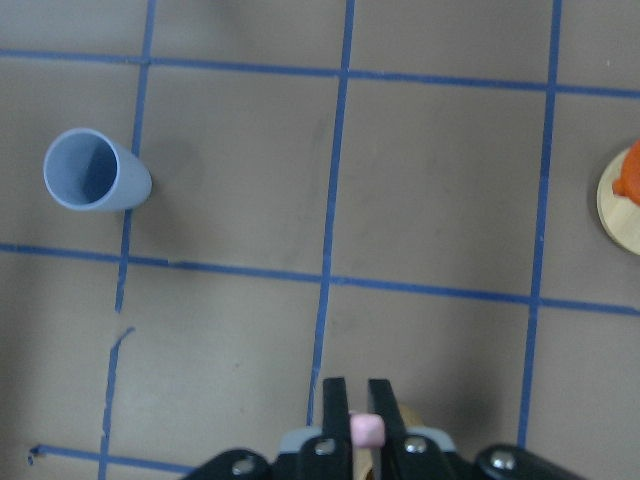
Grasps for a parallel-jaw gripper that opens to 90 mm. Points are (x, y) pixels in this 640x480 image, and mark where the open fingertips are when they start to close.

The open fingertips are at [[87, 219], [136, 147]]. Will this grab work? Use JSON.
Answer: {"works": true}

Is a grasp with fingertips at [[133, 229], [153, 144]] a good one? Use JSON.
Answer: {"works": false, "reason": "slips"}

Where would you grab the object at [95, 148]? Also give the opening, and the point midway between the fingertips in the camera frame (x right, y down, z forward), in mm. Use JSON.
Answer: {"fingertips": [[86, 215], [110, 132]], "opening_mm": 90, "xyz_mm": [-232, -68, 482]}

